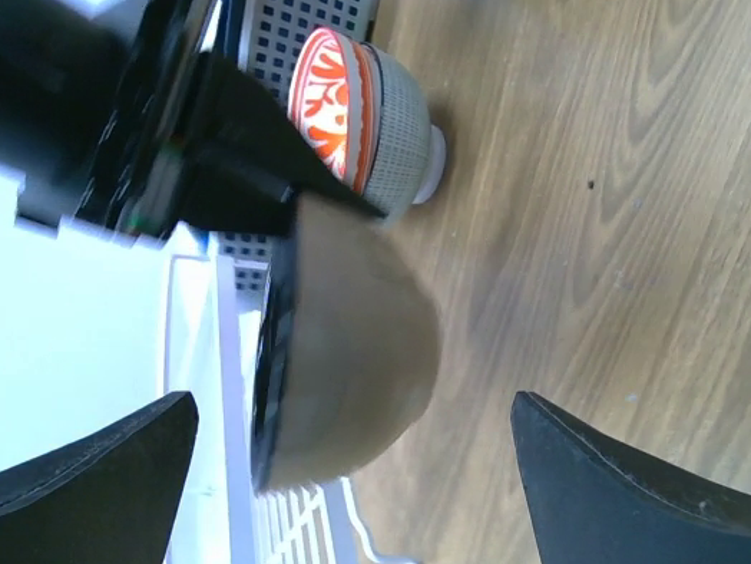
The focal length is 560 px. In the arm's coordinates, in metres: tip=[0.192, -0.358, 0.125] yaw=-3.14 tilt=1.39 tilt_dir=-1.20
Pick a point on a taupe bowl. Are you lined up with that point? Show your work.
Taupe bowl: at (344, 358)
Where the gripper would land if lowered vertically: (638, 428)
Gap right in the picture ≈ -0.014 m
Gap up in the picture ≈ 0.016 m
Picture right, in the arm's axes = (cos(yaw), sin(yaw)) = (cos(-3.14), sin(-3.14)) = (-1.000, -0.002)
Picture up, in the arm's axes = (-sin(yaw), cos(yaw)) = (0.002, -1.000)
Move = gap right · picture right + gap up · picture up = -0.014 · (-1.000, -0.002) + 0.016 · (0.002, -1.000) = (0.014, -0.016) m
New position = tip + move = (0.192, -0.358) + (0.014, -0.016) = (0.206, -0.374) m
Distance to move = √(0.014² + (-0.016)²) = 0.021 m
Lined up (within 0.02 m)? 0.021 ≥ 0.02, so no
